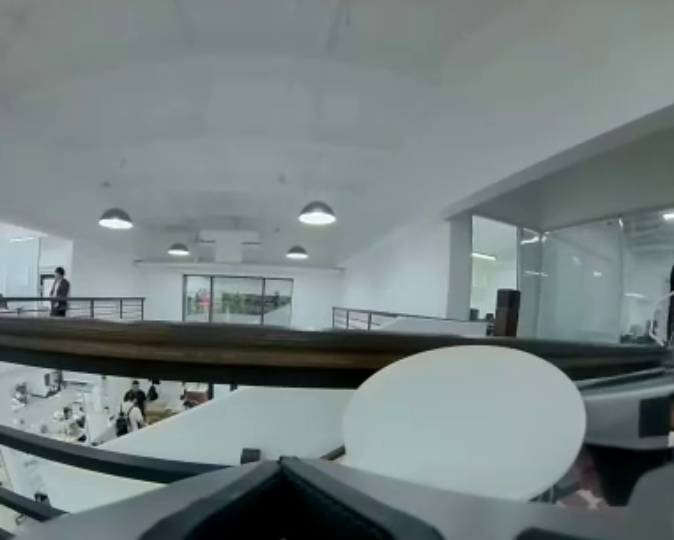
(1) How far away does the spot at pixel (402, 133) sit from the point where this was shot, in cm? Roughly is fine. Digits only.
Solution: 362
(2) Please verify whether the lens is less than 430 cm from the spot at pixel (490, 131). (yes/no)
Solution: Yes.
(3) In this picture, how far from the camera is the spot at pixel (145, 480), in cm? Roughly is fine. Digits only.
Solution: 25
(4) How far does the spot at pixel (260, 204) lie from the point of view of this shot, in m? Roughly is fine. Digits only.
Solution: 5.10
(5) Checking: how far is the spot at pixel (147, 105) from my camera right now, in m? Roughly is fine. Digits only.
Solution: 2.65
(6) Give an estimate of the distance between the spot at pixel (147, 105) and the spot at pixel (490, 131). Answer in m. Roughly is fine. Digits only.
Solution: 3.70
